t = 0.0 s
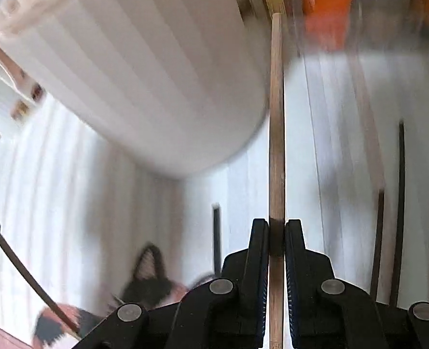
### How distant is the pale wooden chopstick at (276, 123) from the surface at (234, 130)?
about 0.129 m

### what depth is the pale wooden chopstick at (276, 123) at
about 0.135 m

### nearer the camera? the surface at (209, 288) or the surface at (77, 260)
the surface at (209, 288)

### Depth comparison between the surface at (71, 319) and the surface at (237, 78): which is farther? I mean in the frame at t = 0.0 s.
the surface at (71, 319)

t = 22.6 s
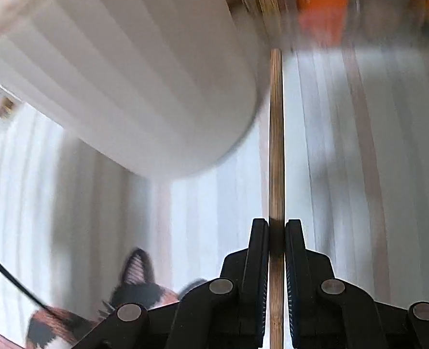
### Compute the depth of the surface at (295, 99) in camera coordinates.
about 0.275 m

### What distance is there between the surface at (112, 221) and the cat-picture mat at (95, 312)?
about 0.103 m

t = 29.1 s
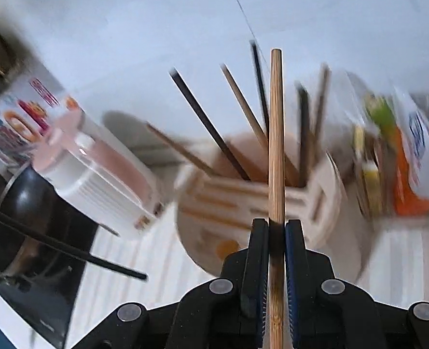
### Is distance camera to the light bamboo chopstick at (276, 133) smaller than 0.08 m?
no

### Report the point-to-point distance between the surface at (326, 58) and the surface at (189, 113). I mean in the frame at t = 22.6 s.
about 0.167 m

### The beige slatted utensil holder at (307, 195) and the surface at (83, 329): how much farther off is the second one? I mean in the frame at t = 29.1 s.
about 0.278 m

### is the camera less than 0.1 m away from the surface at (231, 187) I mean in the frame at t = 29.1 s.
no

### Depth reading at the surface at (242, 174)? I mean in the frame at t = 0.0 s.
about 0.285 m

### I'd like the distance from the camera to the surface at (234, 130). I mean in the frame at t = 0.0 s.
about 0.263 m

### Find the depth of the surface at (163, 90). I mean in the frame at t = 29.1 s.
about 0.429 m

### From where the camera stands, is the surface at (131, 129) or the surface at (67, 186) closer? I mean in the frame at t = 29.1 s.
the surface at (67, 186)

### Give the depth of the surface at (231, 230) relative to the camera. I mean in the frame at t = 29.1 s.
about 0.236 m

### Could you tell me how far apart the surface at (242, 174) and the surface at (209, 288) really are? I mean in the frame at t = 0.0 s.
about 0.208 m

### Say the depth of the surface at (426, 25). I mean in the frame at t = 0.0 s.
about 0.222 m

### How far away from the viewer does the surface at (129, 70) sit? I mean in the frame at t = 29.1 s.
about 0.408 m

